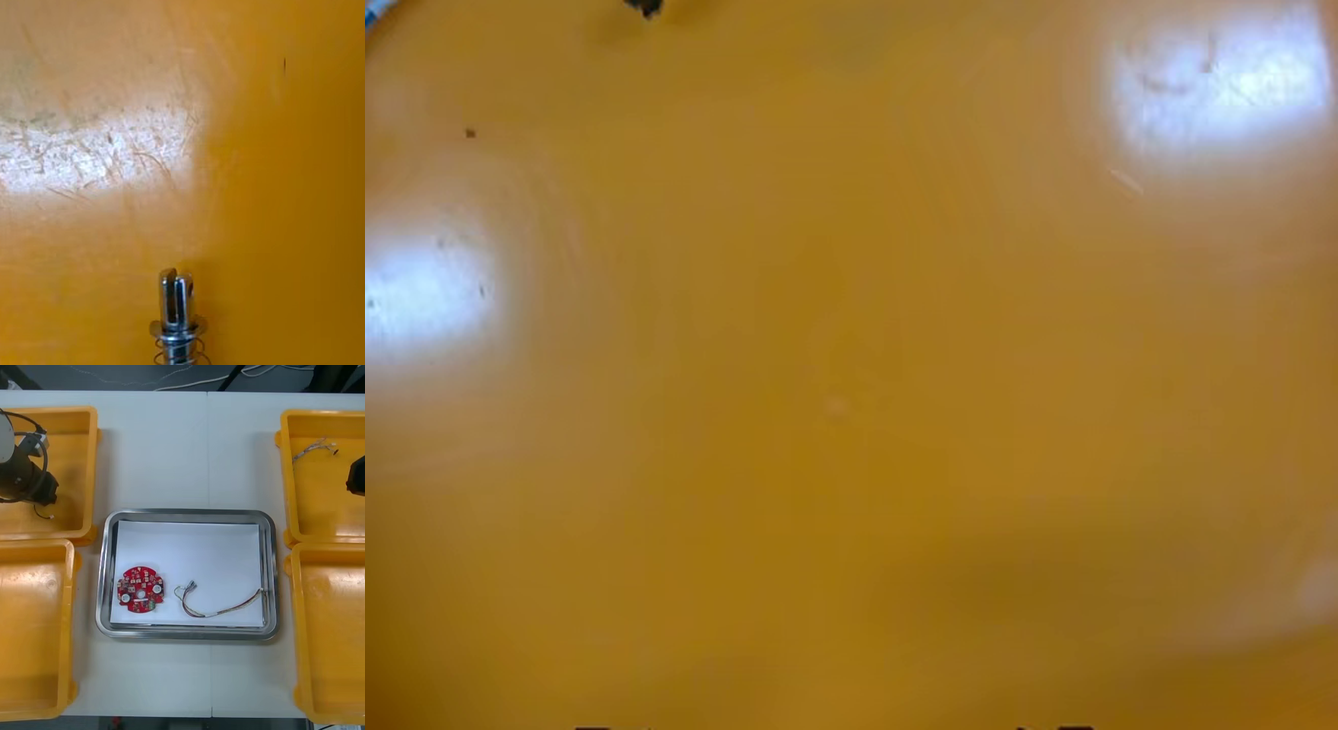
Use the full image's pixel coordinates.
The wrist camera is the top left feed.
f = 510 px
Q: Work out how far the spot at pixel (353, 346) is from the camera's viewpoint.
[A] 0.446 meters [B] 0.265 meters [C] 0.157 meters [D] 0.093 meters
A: D
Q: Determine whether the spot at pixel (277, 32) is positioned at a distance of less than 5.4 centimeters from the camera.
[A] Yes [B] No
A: B
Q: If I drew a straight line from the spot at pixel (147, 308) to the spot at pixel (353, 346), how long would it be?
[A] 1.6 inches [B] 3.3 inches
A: A
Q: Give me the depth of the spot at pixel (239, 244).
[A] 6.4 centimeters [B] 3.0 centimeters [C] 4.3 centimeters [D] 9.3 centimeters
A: D
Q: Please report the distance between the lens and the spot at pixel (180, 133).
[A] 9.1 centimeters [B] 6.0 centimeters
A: A
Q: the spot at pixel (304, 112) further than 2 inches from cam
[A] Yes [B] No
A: A
